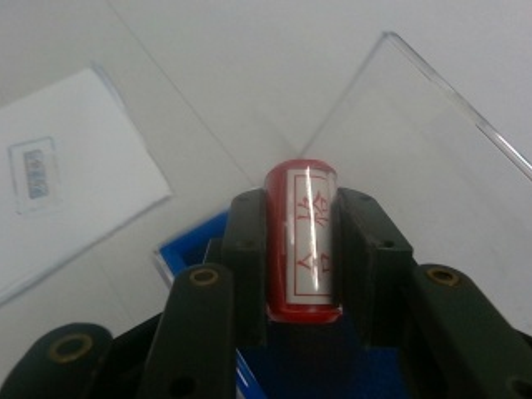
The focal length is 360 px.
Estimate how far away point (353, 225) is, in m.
0.084
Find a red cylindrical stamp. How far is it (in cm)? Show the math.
Location: (300, 183)
Opposite edges: (300, 160), (304, 321)
Apparent size = sqrt((304 - 300)**2 + (321 - 160)**2) = 161 px
True size ~ 4.1 cm
Depth = focal length * true size / apparent size = 360 * 4.1 / 161 = 9.2 cm
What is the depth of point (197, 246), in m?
0.176
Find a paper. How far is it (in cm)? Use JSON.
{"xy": [40, 177], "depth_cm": 20.1}
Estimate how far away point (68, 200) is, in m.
0.197
